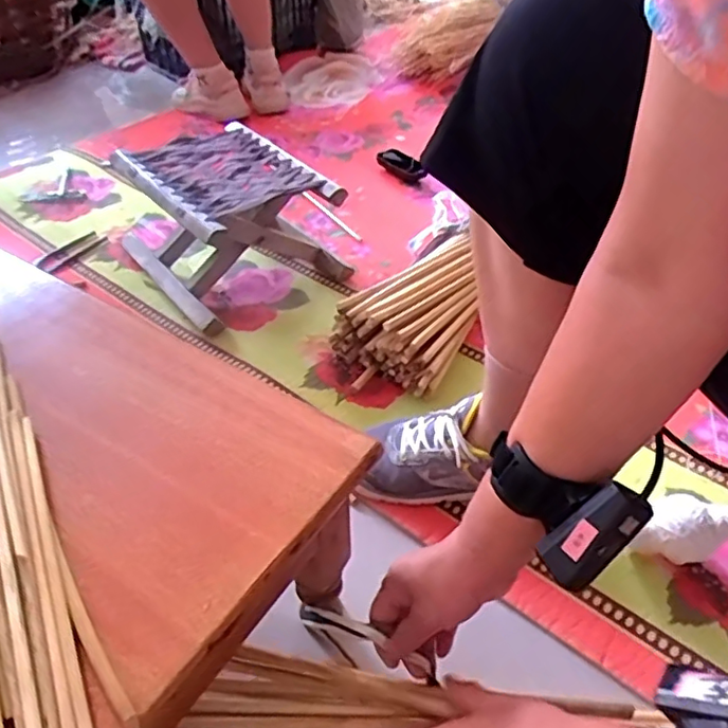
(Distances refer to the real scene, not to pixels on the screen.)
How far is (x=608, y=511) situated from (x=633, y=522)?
15mm

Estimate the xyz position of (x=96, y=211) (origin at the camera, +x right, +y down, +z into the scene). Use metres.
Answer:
(-0.450, -0.258, 1.075)

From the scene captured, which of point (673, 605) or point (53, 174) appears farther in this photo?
point (53, 174)

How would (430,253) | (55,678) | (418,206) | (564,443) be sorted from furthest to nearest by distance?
(418,206) → (430,253) → (564,443) → (55,678)

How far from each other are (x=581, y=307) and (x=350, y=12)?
153.8 centimetres

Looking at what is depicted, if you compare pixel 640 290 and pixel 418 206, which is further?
pixel 418 206

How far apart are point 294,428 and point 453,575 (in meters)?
0.15

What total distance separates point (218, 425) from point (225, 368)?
2.34 inches

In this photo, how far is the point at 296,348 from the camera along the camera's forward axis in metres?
0.84

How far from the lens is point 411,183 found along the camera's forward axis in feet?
3.91

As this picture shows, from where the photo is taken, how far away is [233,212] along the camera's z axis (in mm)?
807

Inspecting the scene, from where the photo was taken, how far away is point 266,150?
929 millimetres

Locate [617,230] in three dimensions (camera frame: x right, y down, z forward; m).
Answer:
(0.136, -0.072, 0.342)

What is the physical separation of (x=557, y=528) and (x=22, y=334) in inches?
17.48

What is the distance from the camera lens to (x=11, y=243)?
106.6 cm

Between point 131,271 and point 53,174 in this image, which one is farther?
point 53,174

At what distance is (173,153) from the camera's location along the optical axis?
89.7 centimetres

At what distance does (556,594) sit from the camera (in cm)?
60.1

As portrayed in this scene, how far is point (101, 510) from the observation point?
0.41m

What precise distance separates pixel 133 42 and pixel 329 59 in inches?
18.17

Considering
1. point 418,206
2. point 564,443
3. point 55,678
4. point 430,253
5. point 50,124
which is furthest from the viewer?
point 50,124

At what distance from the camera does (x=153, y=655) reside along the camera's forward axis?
34.0 cm

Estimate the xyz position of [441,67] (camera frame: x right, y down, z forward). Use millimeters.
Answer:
(183, -700, 1504)
